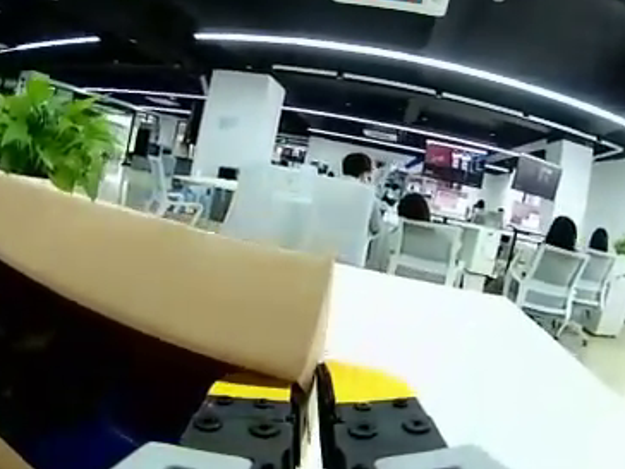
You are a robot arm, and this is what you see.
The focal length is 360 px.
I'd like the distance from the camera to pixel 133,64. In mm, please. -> 4511 mm.
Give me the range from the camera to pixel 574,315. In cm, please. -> 296.2 cm.
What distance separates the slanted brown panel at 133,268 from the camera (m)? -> 0.107 m.
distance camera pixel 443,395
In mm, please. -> 405 mm.
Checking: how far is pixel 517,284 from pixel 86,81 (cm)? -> 636.4 cm.
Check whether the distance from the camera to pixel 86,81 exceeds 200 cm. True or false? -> True.
